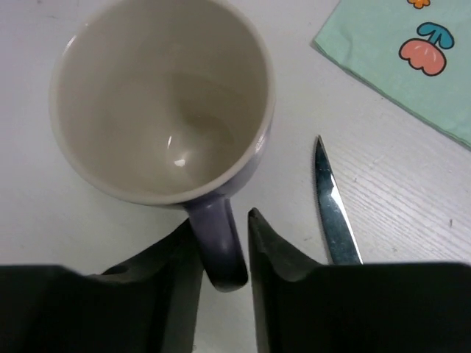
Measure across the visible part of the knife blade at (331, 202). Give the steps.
True size: about 1.6 cm
Endpoints: (318, 207), (341, 199)
Size in the image = sqrt((341 - 318)^2 + (207 - 199)^2) = 24 px
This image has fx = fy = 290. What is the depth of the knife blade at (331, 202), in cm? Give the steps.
Depth = focal length * true size / size in the image = 290 * 1.6 / 24 = 19.3 cm
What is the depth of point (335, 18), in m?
0.212
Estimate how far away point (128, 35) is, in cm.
10.9
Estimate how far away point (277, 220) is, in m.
0.191
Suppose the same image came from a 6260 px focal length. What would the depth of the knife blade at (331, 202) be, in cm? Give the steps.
Depth = focal length * true size / size in the image = 6260 * 1.6 / 24 = 417.3 cm
